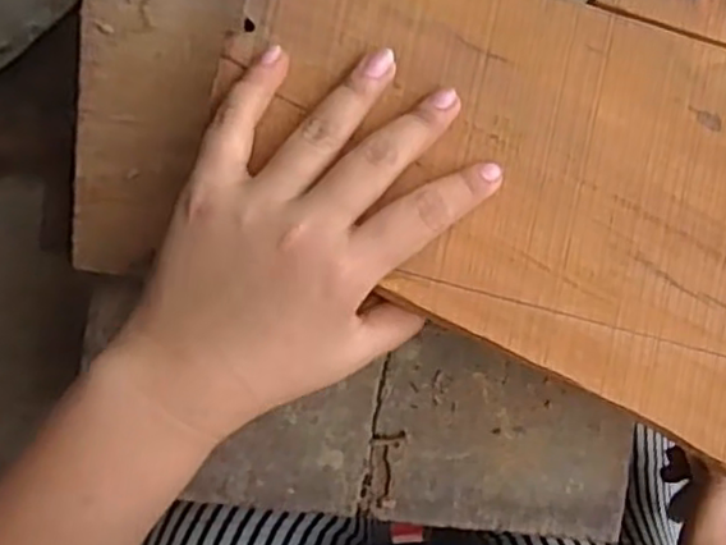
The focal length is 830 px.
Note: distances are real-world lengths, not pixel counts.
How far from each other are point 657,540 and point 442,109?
0.32 metres

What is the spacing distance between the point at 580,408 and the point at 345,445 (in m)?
0.13

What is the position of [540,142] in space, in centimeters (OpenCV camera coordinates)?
(7.8, -5.5, 35.9)

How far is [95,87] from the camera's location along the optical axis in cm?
45.0

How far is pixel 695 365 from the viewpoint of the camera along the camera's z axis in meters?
0.35

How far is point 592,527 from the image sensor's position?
0.43 meters

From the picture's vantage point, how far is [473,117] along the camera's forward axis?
0.36 metres

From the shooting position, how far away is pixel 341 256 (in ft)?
1.05

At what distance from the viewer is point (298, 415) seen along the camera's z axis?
1.452ft

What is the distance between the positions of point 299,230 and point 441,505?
0.628ft

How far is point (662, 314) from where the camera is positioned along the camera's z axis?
350 millimetres

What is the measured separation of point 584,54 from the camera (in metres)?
0.36

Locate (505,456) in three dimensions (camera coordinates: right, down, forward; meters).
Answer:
(0.079, 0.100, 0.440)

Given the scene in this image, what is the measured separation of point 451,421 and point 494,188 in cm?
14.9

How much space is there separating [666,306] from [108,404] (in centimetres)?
22.9

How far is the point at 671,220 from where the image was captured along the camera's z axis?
355 millimetres

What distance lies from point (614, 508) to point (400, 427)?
0.13 metres

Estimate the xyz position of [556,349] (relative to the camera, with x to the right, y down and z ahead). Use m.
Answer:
(0.084, 0.033, 0.348)
